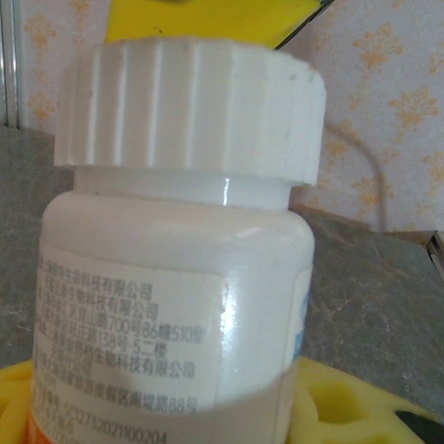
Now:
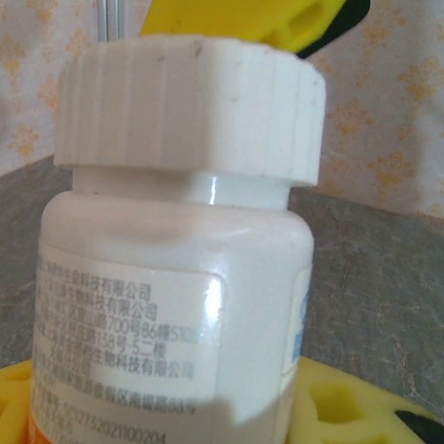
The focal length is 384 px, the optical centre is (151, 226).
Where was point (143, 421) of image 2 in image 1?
moved
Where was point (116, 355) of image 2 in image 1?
moved
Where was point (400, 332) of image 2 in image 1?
hidden
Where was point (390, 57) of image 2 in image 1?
hidden
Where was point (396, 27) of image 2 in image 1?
hidden
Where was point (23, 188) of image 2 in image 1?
out of view
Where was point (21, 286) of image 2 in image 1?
out of view
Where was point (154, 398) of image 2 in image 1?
moved
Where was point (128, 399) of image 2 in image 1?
moved
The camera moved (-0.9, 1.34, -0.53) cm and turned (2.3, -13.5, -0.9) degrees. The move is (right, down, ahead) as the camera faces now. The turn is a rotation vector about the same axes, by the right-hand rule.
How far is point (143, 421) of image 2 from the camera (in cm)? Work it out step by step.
Same point in image 1: it moved, so can't triangulate
Depth by eye ≈ 4.6 cm
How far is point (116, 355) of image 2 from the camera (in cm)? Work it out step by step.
Same point in image 1: it moved, so can't triangulate
Depth by eye ≈ 4.6 cm
